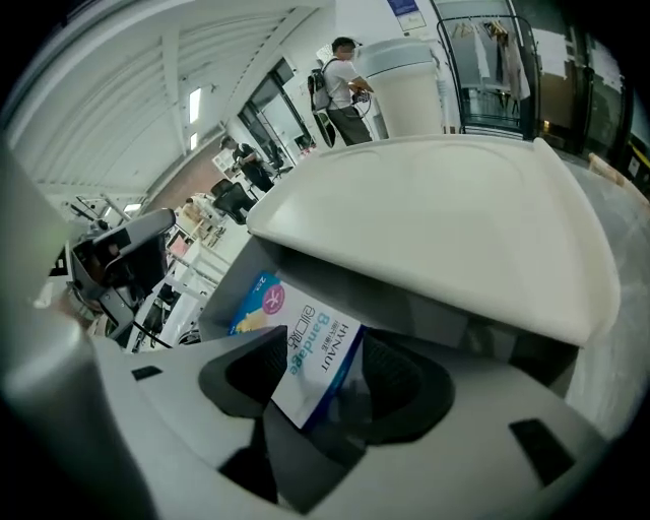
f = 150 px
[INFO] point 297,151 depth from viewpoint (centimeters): 321
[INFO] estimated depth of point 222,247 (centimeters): 329
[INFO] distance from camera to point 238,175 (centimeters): 493
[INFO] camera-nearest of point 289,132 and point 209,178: point 289,132
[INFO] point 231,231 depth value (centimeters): 360
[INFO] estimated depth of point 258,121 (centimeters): 352
